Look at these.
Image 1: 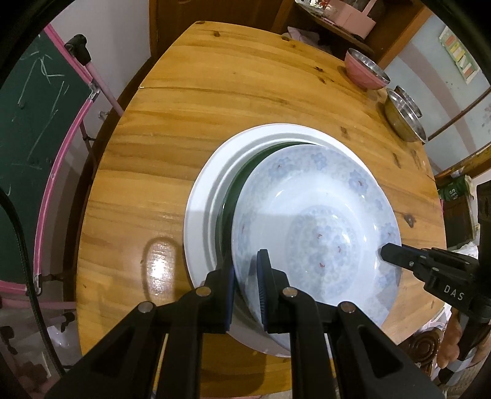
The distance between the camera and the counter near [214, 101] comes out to 19.8 centimetres.
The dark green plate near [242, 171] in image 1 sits 15.7 centimetres from the camera.
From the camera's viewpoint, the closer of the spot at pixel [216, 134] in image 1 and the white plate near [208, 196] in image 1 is the white plate near [208, 196] in image 1.
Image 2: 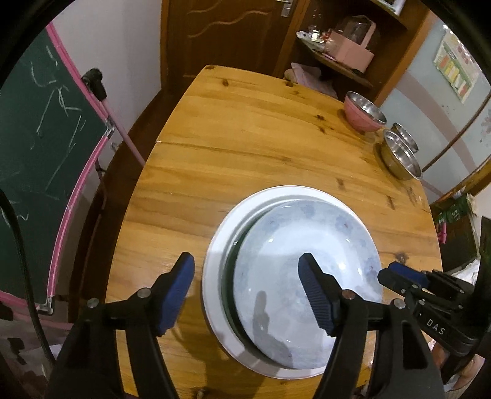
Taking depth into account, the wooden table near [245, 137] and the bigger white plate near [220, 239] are 17.3 centimetres apart.
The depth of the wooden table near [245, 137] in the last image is 28.1 centimetres.
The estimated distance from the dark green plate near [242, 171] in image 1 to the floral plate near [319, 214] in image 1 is 7.8 centimetres.
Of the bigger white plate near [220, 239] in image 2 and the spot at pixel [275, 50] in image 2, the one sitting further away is the spot at pixel [275, 50] in image 2.
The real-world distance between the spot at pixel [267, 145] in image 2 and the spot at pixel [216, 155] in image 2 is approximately 8.2 centimetres.
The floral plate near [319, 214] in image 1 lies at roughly 16.1 centimetres from the camera.
